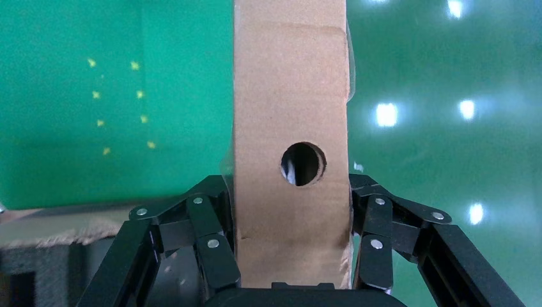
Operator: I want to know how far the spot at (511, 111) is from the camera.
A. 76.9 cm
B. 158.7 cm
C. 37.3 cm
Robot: A.
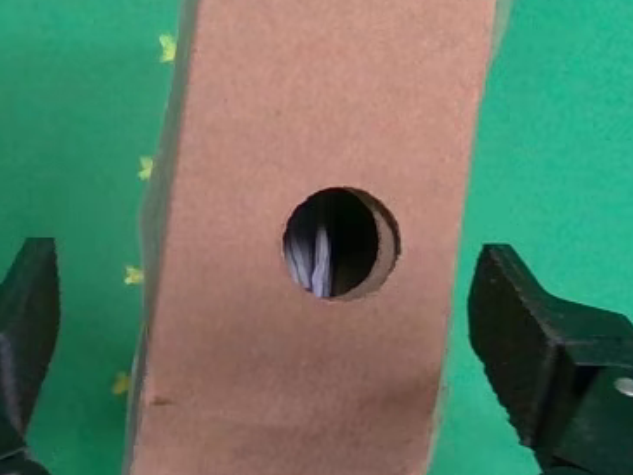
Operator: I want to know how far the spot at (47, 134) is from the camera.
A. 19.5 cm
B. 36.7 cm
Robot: B.
